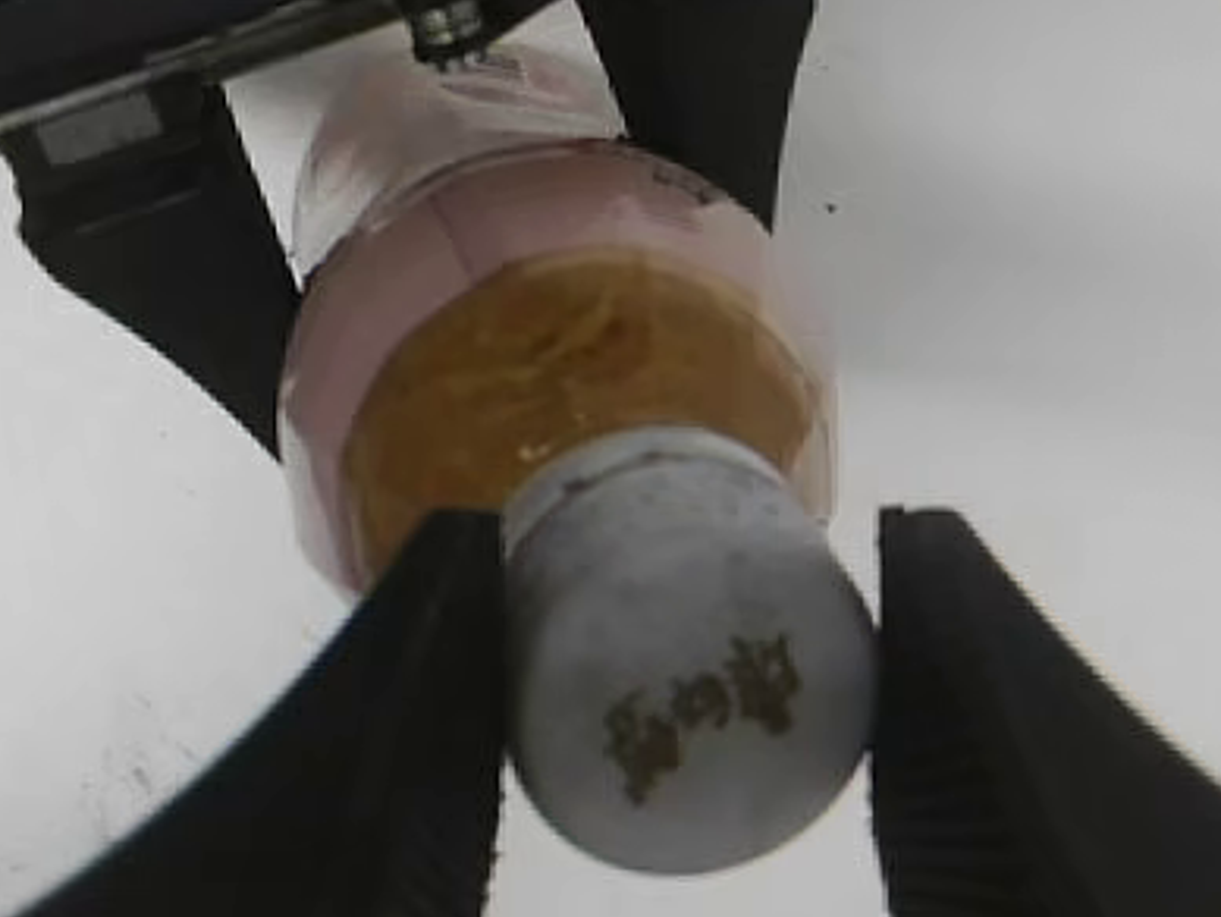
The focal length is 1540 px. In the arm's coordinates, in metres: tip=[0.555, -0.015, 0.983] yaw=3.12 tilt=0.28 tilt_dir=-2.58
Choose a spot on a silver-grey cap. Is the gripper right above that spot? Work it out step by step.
Silver-grey cap: at (688, 692)
Where the gripper would land: (697, 631)
Offset right in the image ~ -0.004 m
Offset up in the image ~ 0.005 m (as if seen from straight overhead; perspective puts the point's pixel below the landing spot)
Image right, in the arm's axes = (cos(yaw), sin(yaw)) = (cos(3.12), sin(3.12)) = (-1.000, 0.022)
Image up, in the arm's axes = (-sin(yaw), cos(yaw)) = (-0.022, -1.000)
Move = offset right * image right + offset up * image up = -0.004 * (-1.000, 0.022) + 0.005 * (-0.022, -1.000) = (0.004, -0.005) m
New position = tip + move = (0.555, -0.015) + (0.004, -0.005) = (0.559, -0.020) m
Length of the move = sqrt(0.004**2 + (-0.005)**2) = 0.006 m
Lined up (within 0.02 m)? 0.006 < 0.02, so yes
